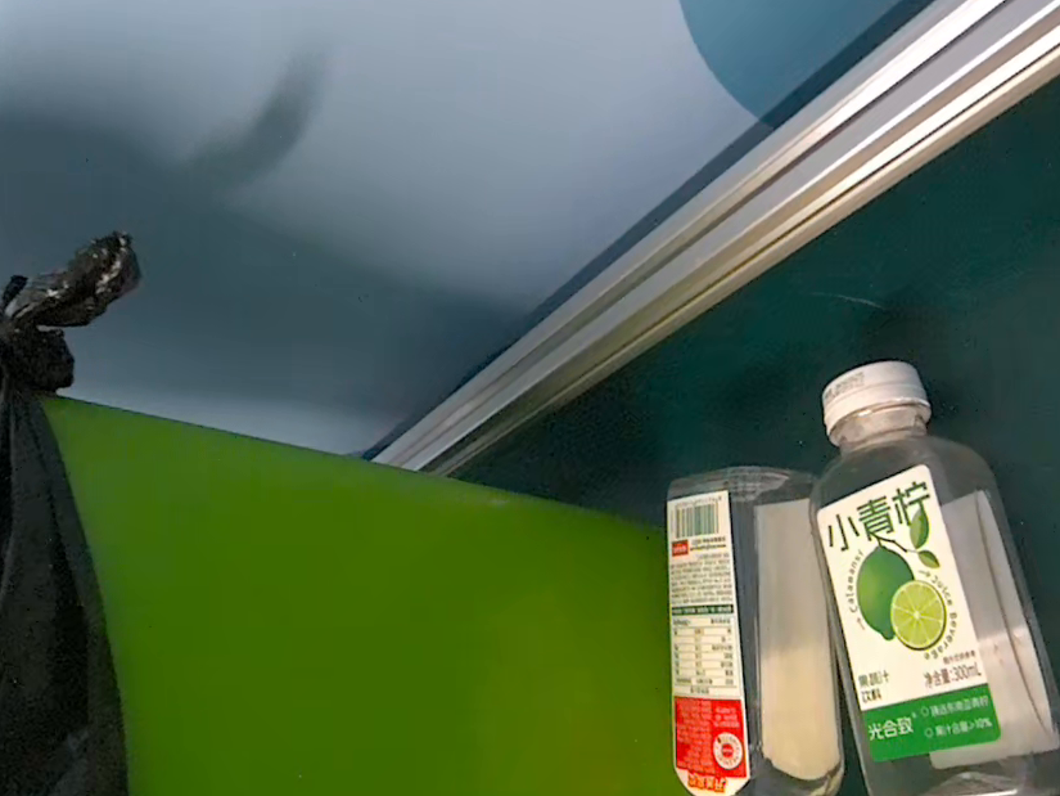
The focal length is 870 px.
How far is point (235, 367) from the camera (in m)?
0.52
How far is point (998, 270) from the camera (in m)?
0.35
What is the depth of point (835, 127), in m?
0.32
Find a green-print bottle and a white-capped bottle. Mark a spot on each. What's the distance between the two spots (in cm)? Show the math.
Green-print bottle: pixel (943, 665), depth ≈ 30.2 cm
White-capped bottle: pixel (747, 589), depth ≈ 35.7 cm
Difference in the image plane ≈ 6.1 cm
Depth difference = 35.7 − 30.2 = 5.5 cm
Distance = √(difference in the image plane² + depth difference²) = √(6.1² + 5.5²) = 8.2 cm
